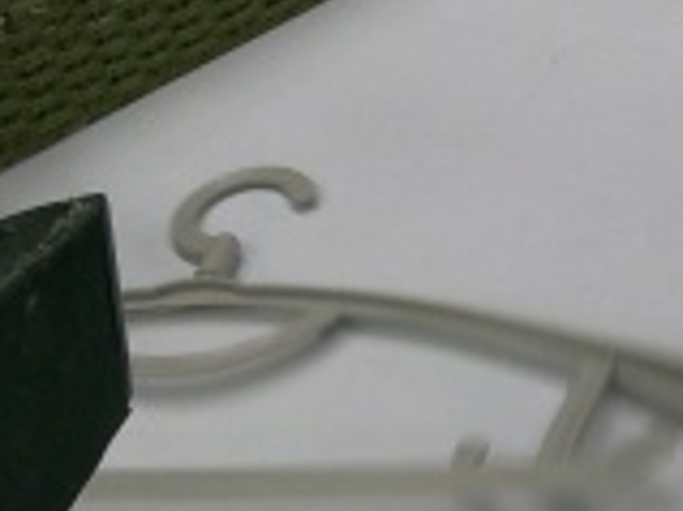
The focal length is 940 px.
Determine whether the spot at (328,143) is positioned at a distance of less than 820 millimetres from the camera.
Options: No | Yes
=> Yes
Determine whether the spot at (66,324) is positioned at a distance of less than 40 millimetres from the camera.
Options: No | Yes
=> No
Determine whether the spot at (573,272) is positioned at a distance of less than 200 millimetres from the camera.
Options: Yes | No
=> No
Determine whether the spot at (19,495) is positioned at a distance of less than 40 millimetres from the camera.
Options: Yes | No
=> No
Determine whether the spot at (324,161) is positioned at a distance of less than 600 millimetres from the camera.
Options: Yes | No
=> Yes
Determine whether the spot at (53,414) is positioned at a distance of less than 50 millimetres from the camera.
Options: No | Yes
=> No
